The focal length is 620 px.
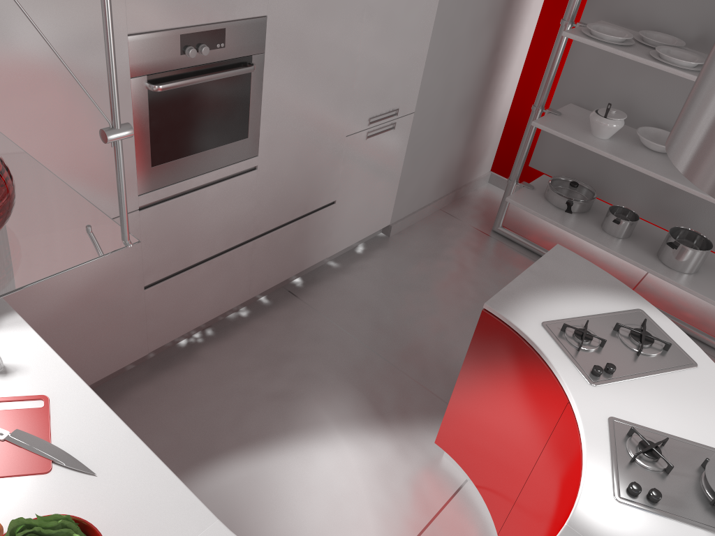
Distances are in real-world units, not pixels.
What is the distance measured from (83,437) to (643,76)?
3514mm

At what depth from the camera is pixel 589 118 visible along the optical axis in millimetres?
3746

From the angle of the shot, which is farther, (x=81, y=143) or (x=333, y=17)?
(x=333, y=17)

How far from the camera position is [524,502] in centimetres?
213

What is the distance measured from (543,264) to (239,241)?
137 cm

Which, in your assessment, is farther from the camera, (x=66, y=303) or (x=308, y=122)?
(x=308, y=122)

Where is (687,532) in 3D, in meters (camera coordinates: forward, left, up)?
(1.56, -0.83, -0.66)

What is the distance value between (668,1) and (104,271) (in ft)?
10.6

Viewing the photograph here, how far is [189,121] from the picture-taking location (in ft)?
7.65

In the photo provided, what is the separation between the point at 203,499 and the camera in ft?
7.80

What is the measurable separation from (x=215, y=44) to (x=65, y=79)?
57 cm

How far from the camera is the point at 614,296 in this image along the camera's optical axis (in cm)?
234

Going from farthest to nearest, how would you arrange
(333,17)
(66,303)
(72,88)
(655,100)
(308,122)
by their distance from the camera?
1. (655,100)
2. (308,122)
3. (333,17)
4. (66,303)
5. (72,88)

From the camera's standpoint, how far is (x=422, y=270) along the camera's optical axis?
381 centimetres

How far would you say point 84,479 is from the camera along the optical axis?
4.66ft

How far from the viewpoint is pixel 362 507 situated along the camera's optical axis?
2455 millimetres

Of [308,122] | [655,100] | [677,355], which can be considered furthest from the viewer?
[655,100]

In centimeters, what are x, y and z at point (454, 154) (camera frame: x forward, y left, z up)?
(424, -67, 78)

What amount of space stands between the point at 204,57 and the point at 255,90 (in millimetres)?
307

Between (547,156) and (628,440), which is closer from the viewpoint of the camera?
(628,440)

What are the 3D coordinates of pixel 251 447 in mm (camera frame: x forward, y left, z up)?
(2601, 447, -752)

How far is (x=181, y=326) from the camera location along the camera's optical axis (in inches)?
114

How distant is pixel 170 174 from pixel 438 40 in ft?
5.79
